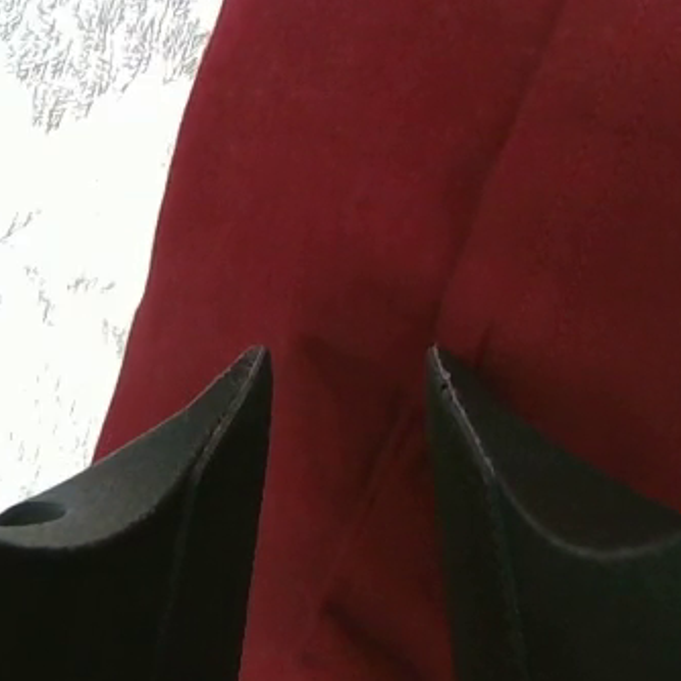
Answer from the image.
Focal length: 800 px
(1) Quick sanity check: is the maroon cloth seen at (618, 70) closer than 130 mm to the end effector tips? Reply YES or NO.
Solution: YES
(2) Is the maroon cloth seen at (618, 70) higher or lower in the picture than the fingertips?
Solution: higher
